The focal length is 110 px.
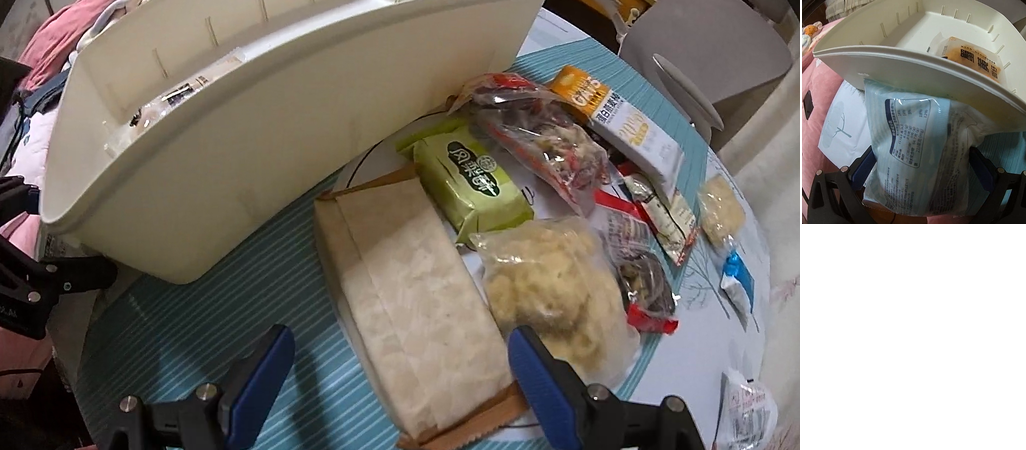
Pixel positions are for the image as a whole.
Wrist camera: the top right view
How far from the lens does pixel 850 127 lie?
123 millimetres

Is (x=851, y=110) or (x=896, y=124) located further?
(x=851, y=110)

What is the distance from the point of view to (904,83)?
6.7 centimetres

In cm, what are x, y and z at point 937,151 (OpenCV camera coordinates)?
(1.5, 2.5, 6.3)

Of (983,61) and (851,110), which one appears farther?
(851,110)

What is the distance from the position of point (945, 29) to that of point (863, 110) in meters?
0.230

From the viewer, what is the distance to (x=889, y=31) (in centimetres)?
16.7

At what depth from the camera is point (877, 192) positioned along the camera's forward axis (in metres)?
0.081

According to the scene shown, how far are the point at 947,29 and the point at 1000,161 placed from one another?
0.275 m

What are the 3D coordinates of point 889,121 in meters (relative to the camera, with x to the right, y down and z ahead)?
(-0.018, 0.007, 0.074)

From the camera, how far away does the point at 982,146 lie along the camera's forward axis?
11.0 cm

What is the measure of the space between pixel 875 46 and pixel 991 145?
0.157 m

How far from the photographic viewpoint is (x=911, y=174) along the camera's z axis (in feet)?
0.211

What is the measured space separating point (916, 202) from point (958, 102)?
0.082m

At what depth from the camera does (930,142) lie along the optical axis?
2.46 inches

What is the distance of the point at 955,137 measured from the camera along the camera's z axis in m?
0.070

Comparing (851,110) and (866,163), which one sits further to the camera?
(851,110)
